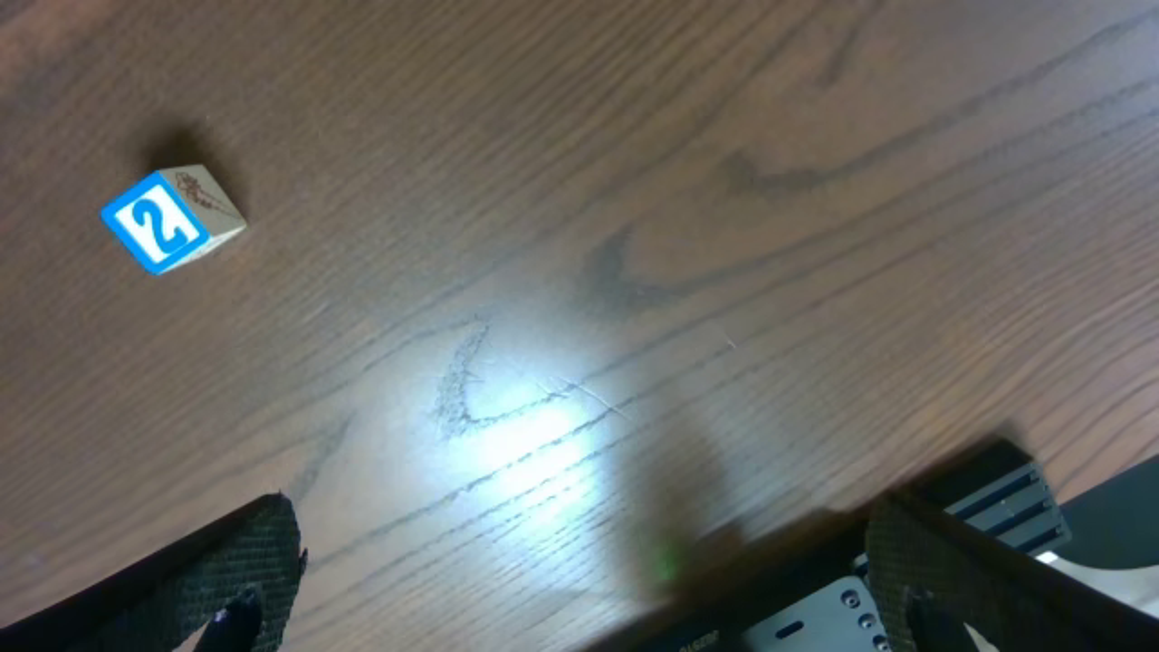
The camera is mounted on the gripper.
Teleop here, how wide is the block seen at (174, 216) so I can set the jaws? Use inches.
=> Approximately 1.6 inches
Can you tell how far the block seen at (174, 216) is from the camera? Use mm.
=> Approximately 217 millimetres
